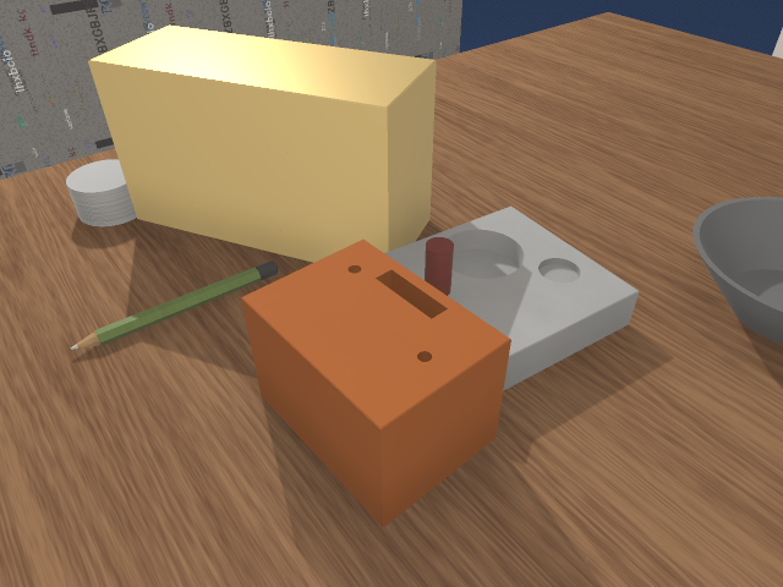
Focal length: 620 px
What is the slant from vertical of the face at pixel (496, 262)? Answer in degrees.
90 deg.
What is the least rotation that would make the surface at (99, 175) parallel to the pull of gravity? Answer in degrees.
90 deg.
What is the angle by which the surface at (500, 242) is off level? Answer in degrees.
90 deg.
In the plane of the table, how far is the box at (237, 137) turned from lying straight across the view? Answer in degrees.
22 deg.
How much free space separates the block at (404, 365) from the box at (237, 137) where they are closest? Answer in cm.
5 centimeters.
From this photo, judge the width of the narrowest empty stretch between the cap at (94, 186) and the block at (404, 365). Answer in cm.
21 centimeters.
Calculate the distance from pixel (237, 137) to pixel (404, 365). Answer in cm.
20 centimeters.
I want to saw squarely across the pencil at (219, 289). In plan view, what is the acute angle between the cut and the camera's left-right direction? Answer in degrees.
54 deg.
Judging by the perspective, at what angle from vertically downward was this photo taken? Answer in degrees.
51 deg.
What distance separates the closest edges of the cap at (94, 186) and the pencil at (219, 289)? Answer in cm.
12 centimeters.
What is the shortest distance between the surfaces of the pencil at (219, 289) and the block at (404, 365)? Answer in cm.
8 centimeters.
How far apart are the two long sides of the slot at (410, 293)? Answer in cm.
1 centimeter.
